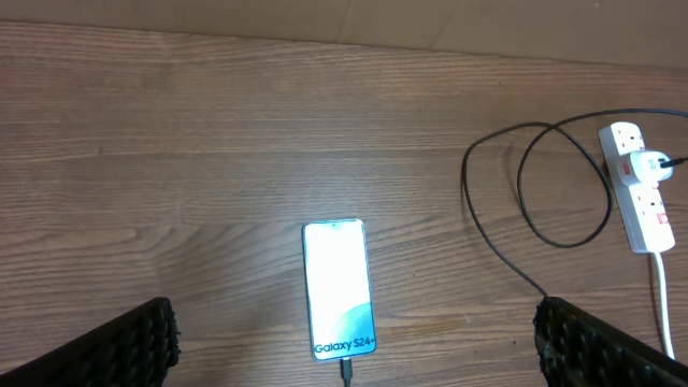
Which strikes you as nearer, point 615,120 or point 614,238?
point 614,238

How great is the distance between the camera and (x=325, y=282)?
412 mm

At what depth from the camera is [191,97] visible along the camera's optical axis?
434mm

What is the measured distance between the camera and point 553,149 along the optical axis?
0.545 metres

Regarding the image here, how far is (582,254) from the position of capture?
0.513m

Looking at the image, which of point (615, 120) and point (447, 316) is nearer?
point (447, 316)

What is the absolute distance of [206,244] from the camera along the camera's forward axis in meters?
0.399

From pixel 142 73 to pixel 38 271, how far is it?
24.8 centimetres

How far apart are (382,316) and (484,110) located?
34.1 cm

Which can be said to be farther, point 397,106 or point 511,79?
point 511,79

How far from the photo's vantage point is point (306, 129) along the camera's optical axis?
0.458m

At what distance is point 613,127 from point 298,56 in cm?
50.5

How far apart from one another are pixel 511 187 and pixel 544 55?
246mm

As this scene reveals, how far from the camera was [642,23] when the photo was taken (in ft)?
1.709

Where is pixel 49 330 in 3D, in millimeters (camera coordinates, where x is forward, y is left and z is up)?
(347, 296, -137)

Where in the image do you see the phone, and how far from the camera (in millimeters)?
[339,289], 413 millimeters

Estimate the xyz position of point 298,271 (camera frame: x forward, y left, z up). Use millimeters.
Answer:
(415, 55, -92)

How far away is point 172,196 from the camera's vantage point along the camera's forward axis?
40.2 centimetres
